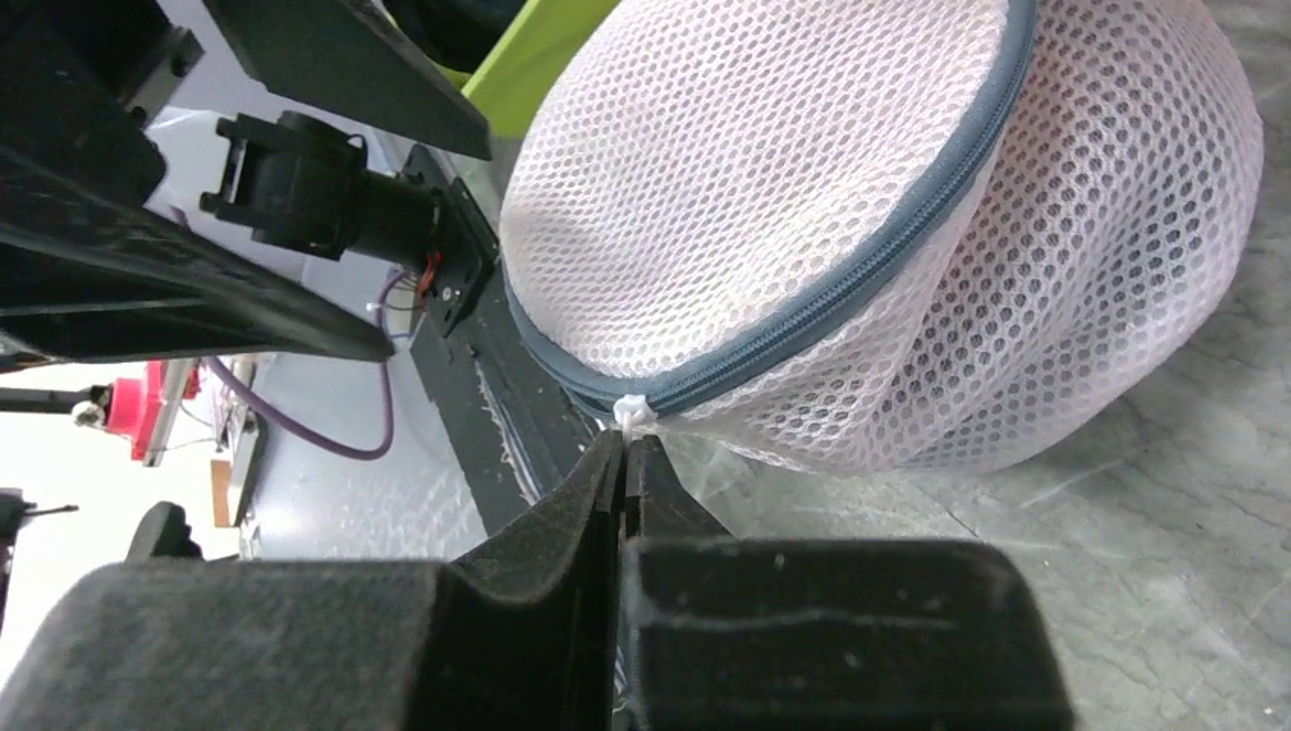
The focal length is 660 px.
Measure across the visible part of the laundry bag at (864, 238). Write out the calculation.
Physical size ≈ 18.7 cm
Endpoints: (501, 238), (1246, 238)
Apparent size = 1246 - 501 = 745 px
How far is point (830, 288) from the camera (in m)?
0.127
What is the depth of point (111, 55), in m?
0.173
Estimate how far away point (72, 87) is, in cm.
15.0
